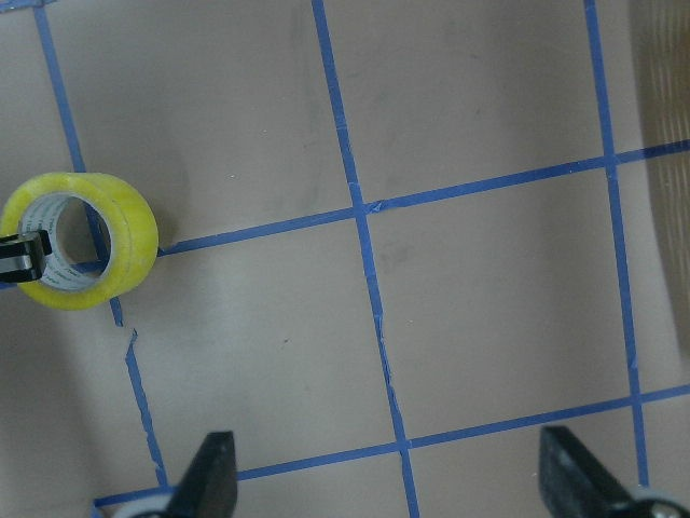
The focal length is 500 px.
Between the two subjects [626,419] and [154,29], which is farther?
[626,419]

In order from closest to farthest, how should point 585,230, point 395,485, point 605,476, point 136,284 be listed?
point 605,476 < point 136,284 < point 585,230 < point 395,485

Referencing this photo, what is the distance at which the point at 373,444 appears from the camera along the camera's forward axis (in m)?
0.503

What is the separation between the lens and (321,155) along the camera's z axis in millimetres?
460

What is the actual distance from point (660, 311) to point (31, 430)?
63.4cm

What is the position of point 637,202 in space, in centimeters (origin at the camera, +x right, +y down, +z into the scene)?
(27.1, -5.1, 47.1)

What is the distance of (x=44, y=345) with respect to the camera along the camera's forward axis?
1.583 ft

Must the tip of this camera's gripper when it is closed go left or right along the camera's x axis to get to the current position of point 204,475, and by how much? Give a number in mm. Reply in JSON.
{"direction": "left", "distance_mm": 46}

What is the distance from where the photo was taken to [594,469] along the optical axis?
0.118 meters

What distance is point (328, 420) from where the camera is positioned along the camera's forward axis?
1.636ft

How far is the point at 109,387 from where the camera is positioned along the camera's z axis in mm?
490

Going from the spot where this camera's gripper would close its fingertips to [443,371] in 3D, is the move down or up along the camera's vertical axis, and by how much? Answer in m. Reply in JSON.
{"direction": "down", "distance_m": 0.055}

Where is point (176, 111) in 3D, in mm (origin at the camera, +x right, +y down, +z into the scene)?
(-159, -131, 452)

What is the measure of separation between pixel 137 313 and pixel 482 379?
0.343 meters

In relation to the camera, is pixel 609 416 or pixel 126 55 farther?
pixel 609 416

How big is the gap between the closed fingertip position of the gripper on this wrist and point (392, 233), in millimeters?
324

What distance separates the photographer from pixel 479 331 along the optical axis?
0.487m

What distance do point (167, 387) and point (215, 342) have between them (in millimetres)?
67

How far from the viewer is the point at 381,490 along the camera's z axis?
51.1 centimetres

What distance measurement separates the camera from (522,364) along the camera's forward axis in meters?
0.493

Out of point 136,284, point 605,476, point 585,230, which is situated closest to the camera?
point 605,476

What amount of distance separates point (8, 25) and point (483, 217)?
46.3 centimetres

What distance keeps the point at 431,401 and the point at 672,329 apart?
0.248m

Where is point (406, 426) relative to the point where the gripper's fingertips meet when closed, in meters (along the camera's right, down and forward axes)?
(0.045, 0.112, 0.341)

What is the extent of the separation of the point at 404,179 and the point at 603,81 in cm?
20.1

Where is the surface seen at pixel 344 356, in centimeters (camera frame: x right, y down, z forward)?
(-0.7, 9.9, 48.9)
